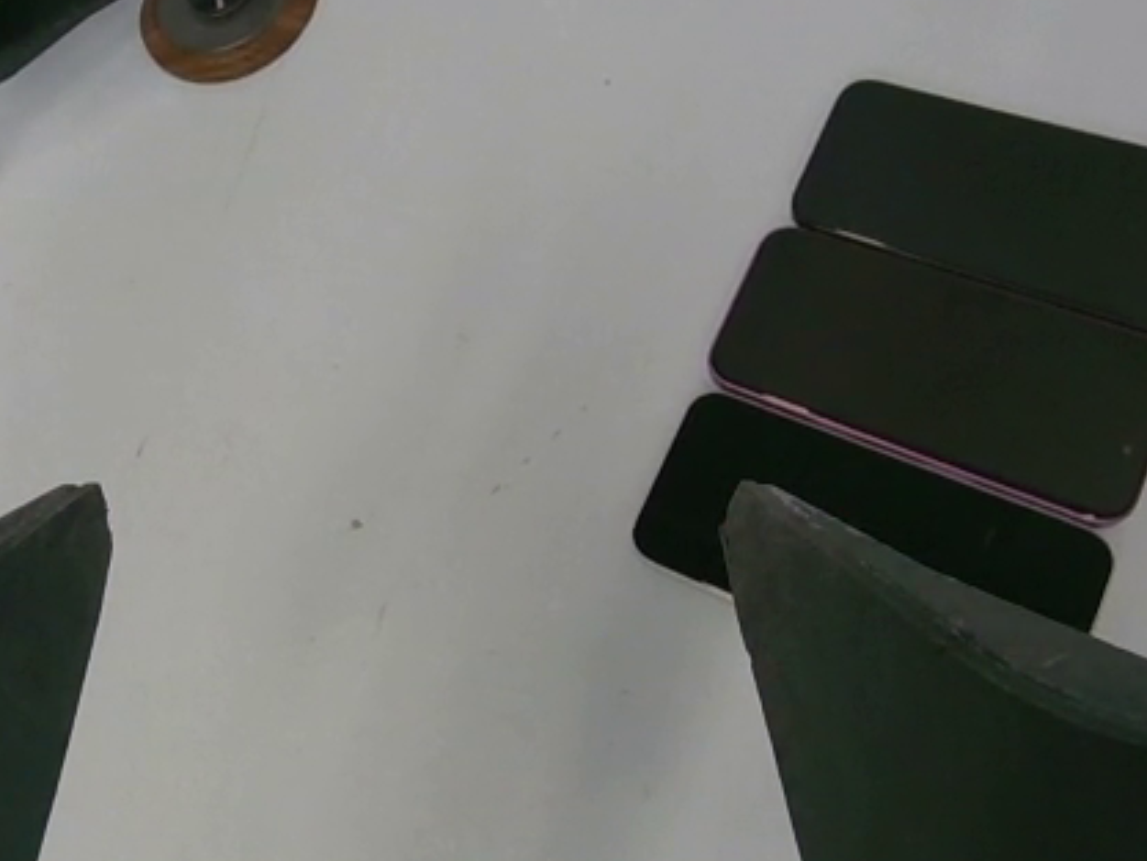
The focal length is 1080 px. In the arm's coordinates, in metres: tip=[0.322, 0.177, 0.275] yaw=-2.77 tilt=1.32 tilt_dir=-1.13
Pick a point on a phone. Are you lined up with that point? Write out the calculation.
Phone: at (1098, 224)
Spot straight below the gripper: (608, 719)
Offset right in the picture ≈ 0.187 m
Offset up in the picture ≈ 0.159 m
Picture right, in the arm's axes = (cos(yaw), sin(yaw)) = (cos(-2.77), sin(-2.77)) = (-0.932, -0.363)
Picture up, in the arm's axes = (-sin(yaw), cos(yaw)) = (0.363, -0.932)
Move = offset right × picture right + offset up × picture up = 0.187 × (-0.932, -0.363) + 0.159 × (0.363, -0.932) = (-0.117, -0.216) m
New position = tip + move = (0.322, 0.177) + (-0.117, -0.216) = (0.205, -0.039) m
Length of the move = √((-0.117)² + (-0.216)²) = 0.246 m
Lined up (within 0.02 m)? 0.246 ≥ 0.02, so no
